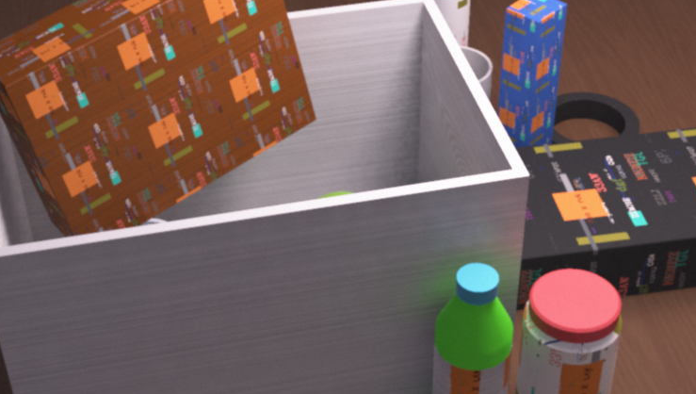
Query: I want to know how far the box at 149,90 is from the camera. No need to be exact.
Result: 910 mm
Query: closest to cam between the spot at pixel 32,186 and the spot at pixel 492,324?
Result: The spot at pixel 492,324
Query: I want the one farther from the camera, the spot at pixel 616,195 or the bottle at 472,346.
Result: The spot at pixel 616,195
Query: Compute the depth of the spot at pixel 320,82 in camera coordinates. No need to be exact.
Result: 1097 mm
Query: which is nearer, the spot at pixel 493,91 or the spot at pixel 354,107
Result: The spot at pixel 354,107
